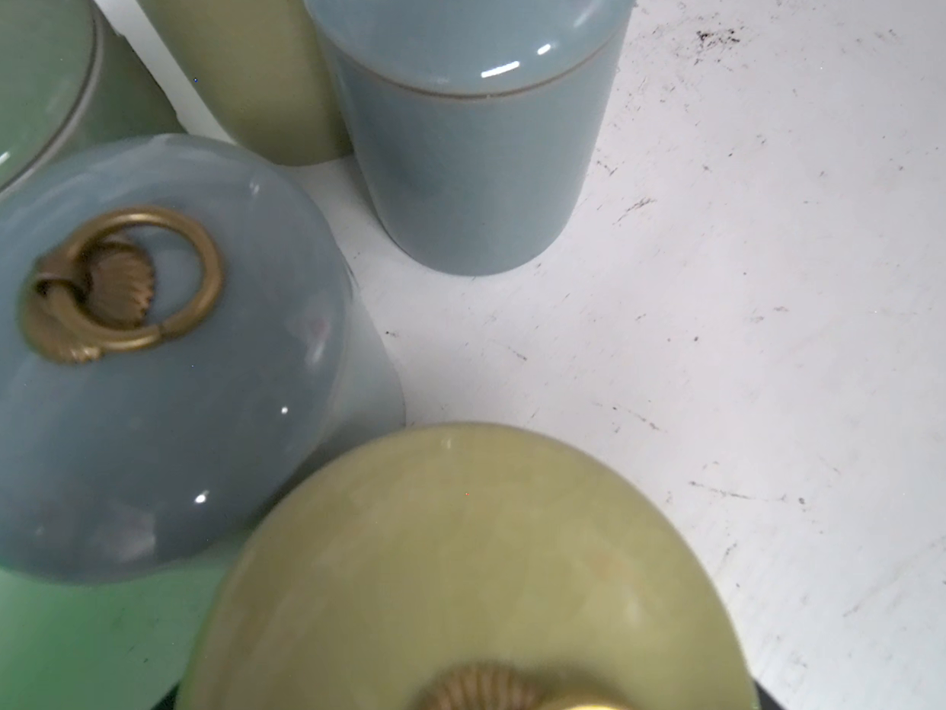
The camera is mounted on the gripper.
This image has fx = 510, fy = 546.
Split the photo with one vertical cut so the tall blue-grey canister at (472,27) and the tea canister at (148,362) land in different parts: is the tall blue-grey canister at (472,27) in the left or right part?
Right

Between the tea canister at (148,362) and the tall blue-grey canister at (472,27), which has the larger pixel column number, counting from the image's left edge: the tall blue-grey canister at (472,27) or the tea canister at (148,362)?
The tall blue-grey canister

